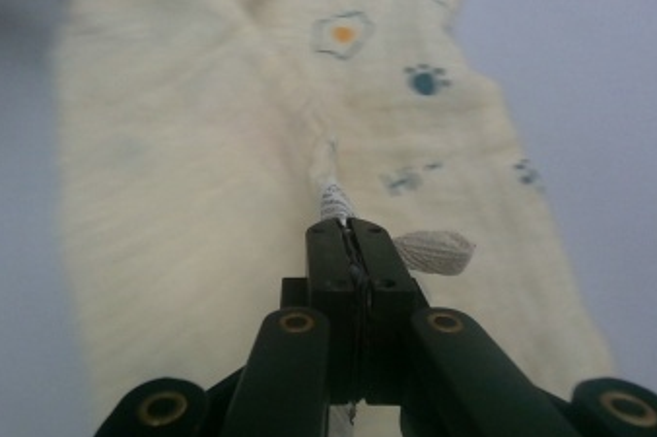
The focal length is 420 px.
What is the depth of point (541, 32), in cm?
19.9
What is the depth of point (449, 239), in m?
0.145
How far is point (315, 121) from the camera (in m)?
0.176
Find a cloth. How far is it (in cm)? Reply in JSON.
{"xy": [242, 100], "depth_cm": 18.4}
